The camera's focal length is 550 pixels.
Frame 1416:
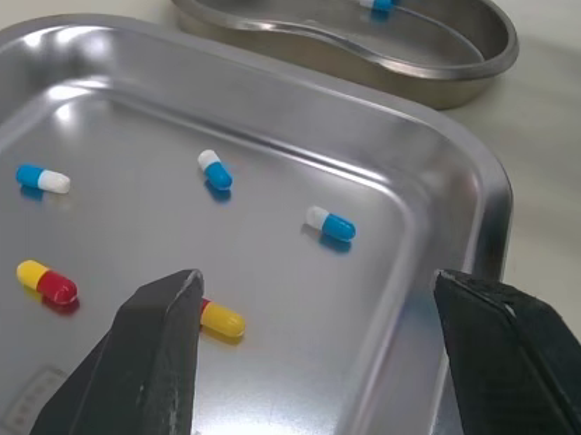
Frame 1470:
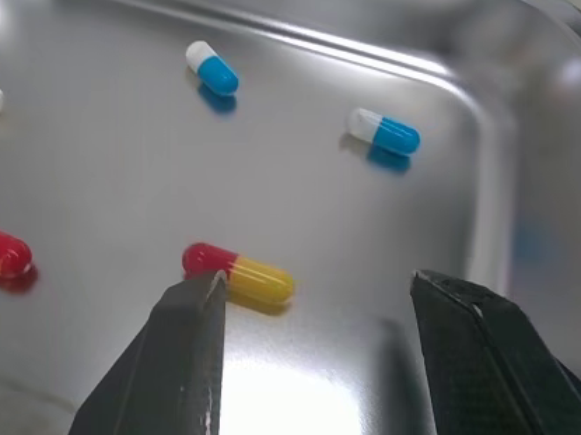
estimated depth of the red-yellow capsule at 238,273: 0.11 metres.
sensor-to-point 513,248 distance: 0.12 metres.
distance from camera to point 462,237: 0.13 metres.
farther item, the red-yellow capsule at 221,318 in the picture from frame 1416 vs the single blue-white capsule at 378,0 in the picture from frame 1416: The single blue-white capsule.
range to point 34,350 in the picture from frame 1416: 0.15 metres.
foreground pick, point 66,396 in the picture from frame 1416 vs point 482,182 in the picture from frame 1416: Point 66,396 in the picture from frame 1416.
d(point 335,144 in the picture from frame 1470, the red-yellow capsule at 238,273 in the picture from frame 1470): 0.05 metres.
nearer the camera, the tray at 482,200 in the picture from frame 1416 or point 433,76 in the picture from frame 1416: The tray at 482,200 in the picture from frame 1416.
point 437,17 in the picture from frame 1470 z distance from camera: 0.16 metres.
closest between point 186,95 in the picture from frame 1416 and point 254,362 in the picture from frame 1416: Point 254,362 in the picture from frame 1416.
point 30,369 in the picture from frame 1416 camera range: 0.15 metres.
